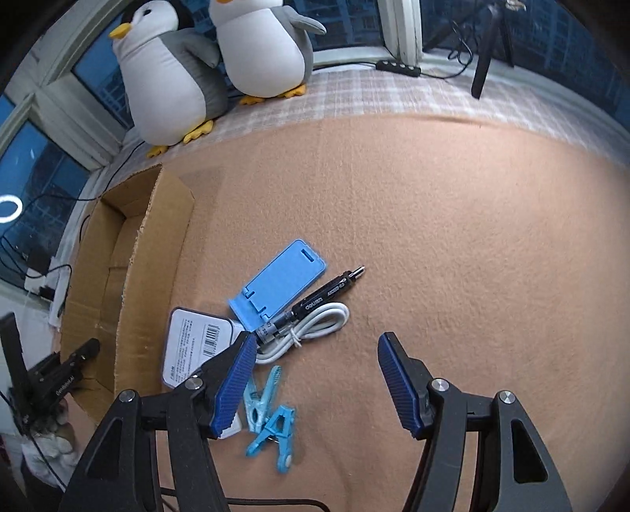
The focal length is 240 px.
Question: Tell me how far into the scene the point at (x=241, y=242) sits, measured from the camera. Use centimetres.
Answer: It's roughly 21.3 cm from the lens.

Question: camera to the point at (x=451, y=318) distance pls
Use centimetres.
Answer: Depth: 15.1 cm.

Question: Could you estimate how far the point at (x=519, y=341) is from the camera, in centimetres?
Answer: It's 13.0 cm away.

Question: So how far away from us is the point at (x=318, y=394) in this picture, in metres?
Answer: I'd estimate 0.157 m.

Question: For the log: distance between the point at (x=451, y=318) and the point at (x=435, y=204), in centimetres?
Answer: Roughly 9.4 cm in a straight line.

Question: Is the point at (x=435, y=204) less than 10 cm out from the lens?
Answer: Nope.

